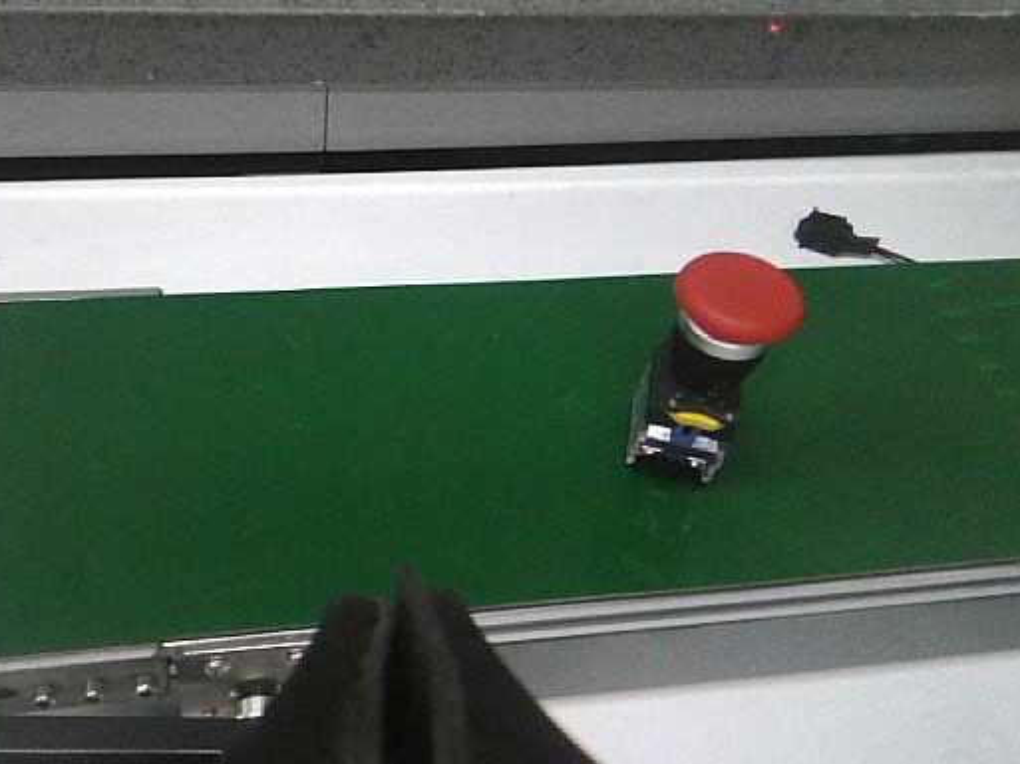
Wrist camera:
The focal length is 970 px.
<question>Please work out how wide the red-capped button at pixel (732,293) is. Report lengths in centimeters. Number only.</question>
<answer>3.7</answer>
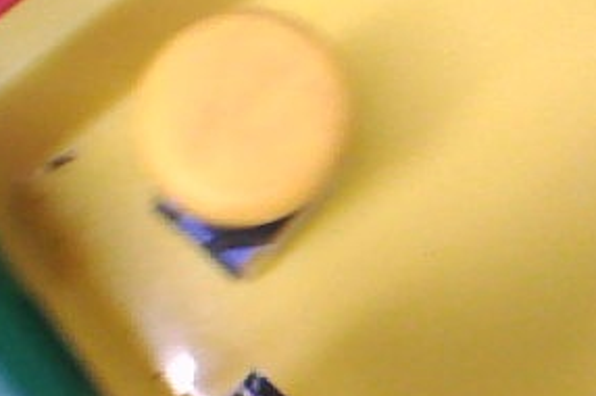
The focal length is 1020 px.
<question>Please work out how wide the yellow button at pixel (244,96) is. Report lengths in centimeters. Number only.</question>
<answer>3.7</answer>
